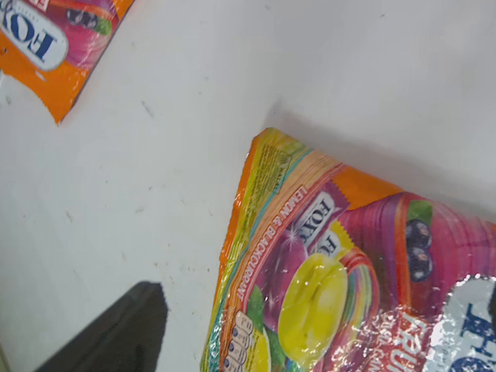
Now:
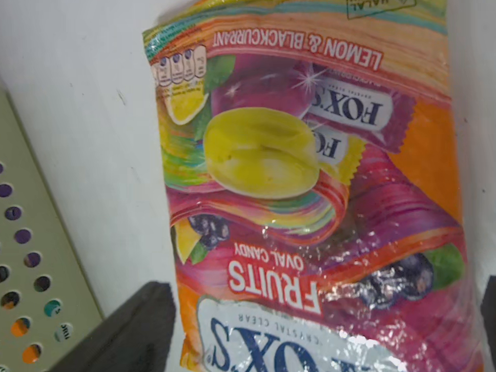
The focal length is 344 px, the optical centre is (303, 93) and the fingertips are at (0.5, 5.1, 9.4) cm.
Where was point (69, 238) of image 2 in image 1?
[6, 361]
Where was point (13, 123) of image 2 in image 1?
out of view
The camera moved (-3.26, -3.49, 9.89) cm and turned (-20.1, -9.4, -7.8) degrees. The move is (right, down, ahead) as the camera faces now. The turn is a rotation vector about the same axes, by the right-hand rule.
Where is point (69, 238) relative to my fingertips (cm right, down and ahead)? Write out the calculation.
Same point in image 1: (6, 361)
Lens distortion: small, but non-square pixels can throw off triangulation
Depth ~ 22.2 cm
Right of the camera ~ -15.2 cm
Down from the camera ~ 8.8 cm
From the fingertips = (right, down, depth) - fingertips = (-15.2, 8.8, 22.2) - (0.5, 5.1, 9.4) = (-15.7, 3.7, 12.8) cm
Between the fingers? no
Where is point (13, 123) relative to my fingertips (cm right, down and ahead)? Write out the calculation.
Same point in image 1: out of view, so can't triangulate
Depth ~ 22.6 cm
Right of the camera ~ -19.3 cm
Down from the camera ~ 1.8 cm
From the fingertips = (right, down, depth) - fingertips = (-19.3, 1.8, 22.6) - (0.5, 5.1, 9.4) = (-19.8, -3.3, 13.2) cm
Between the fingers? no
